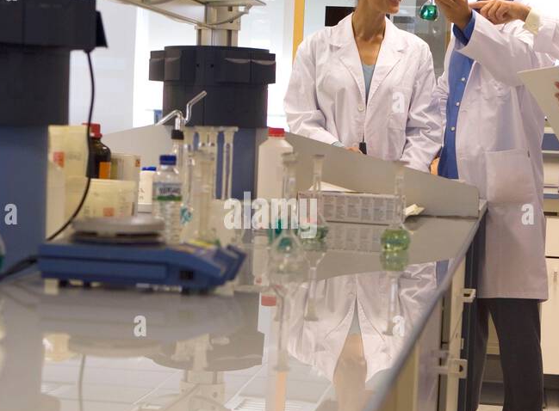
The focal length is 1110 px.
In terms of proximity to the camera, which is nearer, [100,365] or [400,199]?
[100,365]

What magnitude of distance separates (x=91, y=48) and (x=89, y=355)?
26.1 inches

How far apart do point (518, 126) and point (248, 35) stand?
349cm

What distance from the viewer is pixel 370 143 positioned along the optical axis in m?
3.93

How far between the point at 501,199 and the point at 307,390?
7.90 ft

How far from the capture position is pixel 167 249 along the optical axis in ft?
5.39

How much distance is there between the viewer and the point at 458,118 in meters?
3.51

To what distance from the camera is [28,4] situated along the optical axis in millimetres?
1590

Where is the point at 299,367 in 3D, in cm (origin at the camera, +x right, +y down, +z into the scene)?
(2, 18, 121)

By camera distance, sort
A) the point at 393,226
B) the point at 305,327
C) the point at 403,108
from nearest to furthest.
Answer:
the point at 305,327 < the point at 393,226 < the point at 403,108

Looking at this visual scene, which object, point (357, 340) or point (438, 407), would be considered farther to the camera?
point (438, 407)

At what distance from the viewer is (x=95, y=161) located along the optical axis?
2328 millimetres

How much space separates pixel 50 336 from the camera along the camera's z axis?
1296 mm

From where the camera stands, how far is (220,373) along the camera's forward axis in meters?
1.18

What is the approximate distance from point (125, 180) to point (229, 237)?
11.7 inches

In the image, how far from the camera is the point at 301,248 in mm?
2138

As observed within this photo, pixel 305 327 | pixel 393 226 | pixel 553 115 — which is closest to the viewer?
pixel 305 327

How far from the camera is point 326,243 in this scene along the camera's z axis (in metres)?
2.42

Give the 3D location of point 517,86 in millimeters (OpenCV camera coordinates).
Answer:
(724, -362, 3399)

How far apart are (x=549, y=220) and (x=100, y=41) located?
3.34 metres

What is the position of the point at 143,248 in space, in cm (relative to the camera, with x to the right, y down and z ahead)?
(-20, 6, 165)

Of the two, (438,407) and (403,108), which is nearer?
(438,407)

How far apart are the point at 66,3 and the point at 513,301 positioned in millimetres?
2167
